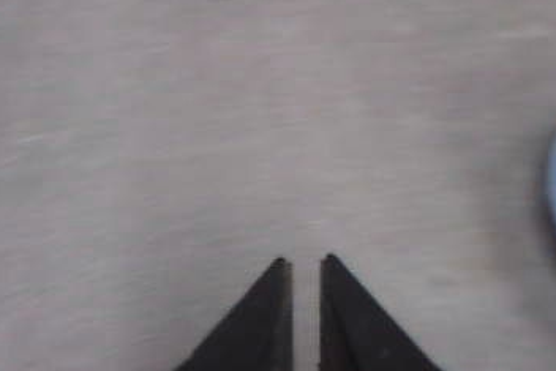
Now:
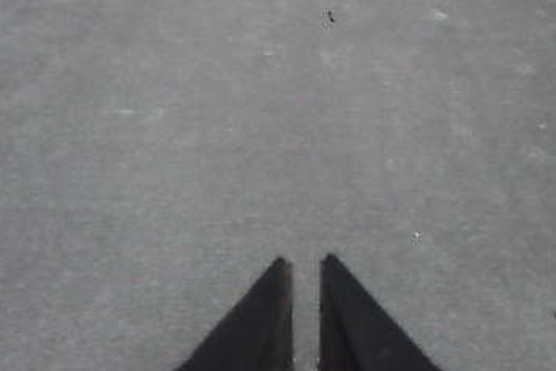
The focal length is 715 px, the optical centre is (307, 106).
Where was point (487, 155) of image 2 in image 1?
[373, 129]
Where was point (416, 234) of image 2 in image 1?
[316, 222]
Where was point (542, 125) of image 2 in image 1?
[421, 88]
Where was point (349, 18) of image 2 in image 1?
out of view
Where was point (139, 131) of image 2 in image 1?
[51, 159]
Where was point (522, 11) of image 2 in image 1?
out of view
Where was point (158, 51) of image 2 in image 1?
[55, 64]
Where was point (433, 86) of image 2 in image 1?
[321, 61]
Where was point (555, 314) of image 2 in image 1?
[436, 279]
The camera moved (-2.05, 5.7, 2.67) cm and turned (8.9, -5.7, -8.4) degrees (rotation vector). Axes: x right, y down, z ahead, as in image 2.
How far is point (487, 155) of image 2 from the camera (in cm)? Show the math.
Match in image 1: (373, 129)
Lens distortion: small
Without the rotation = (373, 129) rotated by (-8.9, 5.7, 8.4) degrees = (435, 258)
Shift in y = 258 - 155 = 103 px
Pixels from centre = 258 - 106 = 152 px
Depth = (focal length · move down - pixels from centre · move ahead) / shift = (715 · 5.7 - 152 · 2.67) / 103 = (4075.5 - 405.84) / 103 = 3669.66 / 103 = 35.6 cm
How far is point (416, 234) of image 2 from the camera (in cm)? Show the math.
Match in image 1: (316, 222)
Lens distortion: small
Without the rotation = (316, 222) rotated by (-8.9, 5.7, 8.4) degrees = (363, 346)
Shift in y = 346 - 234 = 112 px
Pixels from centre = 346 - 106 = 240 px
Depth = (focal length · move down - pixels from centre · move ahead) / shift = (715 · 5.7 - 240 · 2.67) / 112 = (4075.5 - 640.8) / 112 = 3434.7 / 112 = 30.7 cm
